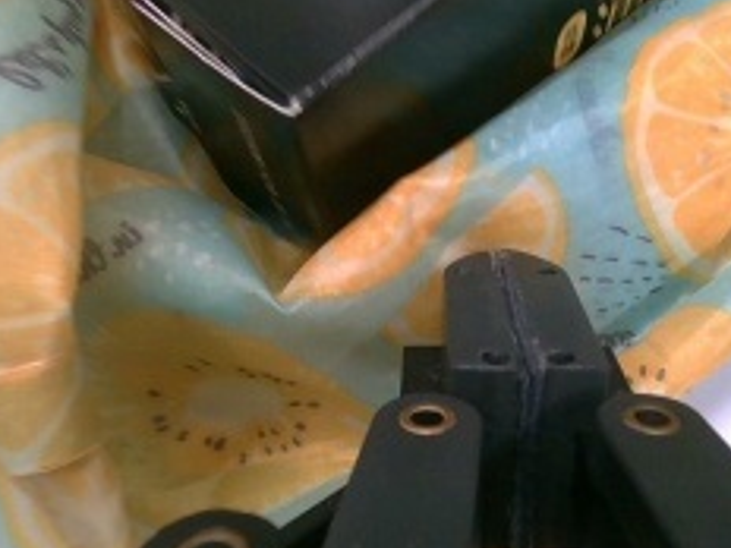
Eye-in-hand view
> Distance of pixel (518, 231) from camera < 180 mm? True or false?
True.
> How far from the camera would you say pixel (215, 127) is? (Unit: mm) A rough figure will do.
105 mm, roughly.
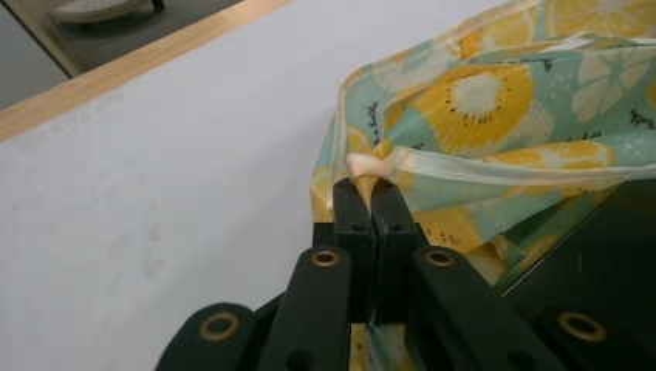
> Distance of pixel (157, 133) from camera < 350 mm? True or false?
True.
> How far from the camera would you say pixel (14, 241) is? (Unit: mm) A rough figure will do.
209 mm, roughly.
